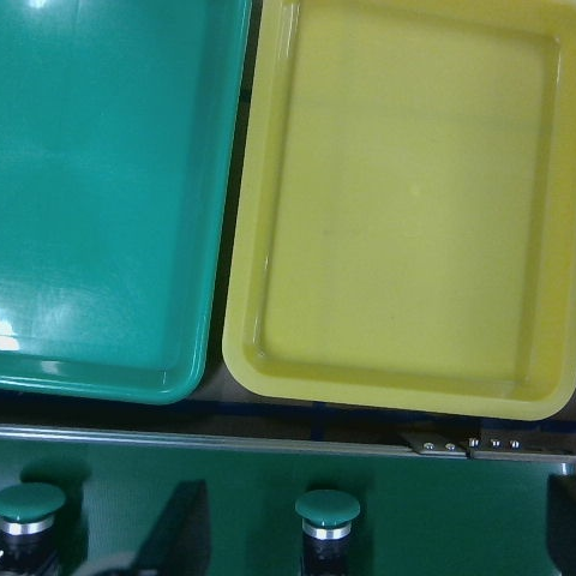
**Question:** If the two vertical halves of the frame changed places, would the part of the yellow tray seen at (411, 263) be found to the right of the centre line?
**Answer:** No.

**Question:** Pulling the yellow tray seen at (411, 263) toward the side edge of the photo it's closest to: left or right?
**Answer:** Right.

